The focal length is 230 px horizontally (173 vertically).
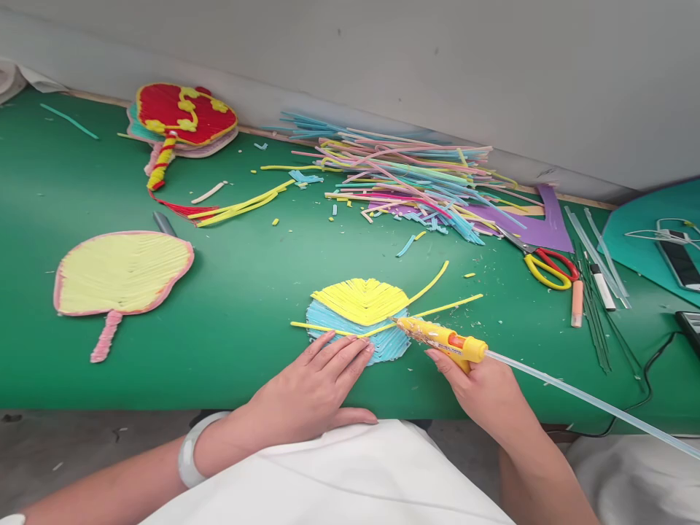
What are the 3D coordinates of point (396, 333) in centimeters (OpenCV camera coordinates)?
(6.5, 13.0, 30.8)

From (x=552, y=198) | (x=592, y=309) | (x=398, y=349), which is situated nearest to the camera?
(x=398, y=349)

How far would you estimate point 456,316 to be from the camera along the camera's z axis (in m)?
0.340

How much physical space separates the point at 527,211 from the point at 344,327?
52.1 centimetres

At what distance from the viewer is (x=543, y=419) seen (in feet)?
0.997

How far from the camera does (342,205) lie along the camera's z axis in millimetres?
415

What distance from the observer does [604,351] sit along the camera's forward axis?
355mm

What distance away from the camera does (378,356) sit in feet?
0.956

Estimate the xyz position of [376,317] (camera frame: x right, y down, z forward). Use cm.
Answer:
(3.8, 10.1, 31.0)

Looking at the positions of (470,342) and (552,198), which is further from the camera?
(552,198)

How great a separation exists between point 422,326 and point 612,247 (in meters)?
0.578

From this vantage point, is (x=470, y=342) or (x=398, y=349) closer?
(x=470, y=342)

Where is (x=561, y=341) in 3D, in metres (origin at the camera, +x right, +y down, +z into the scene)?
(0.345, 0.172, 0.348)

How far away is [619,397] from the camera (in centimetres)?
31.4

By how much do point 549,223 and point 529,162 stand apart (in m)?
0.201

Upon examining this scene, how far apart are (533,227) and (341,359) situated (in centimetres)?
52.2

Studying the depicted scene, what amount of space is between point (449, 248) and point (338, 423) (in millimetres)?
364

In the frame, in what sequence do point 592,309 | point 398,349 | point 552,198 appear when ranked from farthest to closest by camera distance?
point 552,198 → point 592,309 → point 398,349

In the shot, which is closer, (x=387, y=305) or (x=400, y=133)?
(x=387, y=305)

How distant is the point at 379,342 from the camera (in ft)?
0.984

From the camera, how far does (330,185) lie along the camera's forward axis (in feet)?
1.427

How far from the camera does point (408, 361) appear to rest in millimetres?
294

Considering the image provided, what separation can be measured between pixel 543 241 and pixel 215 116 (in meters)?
0.696
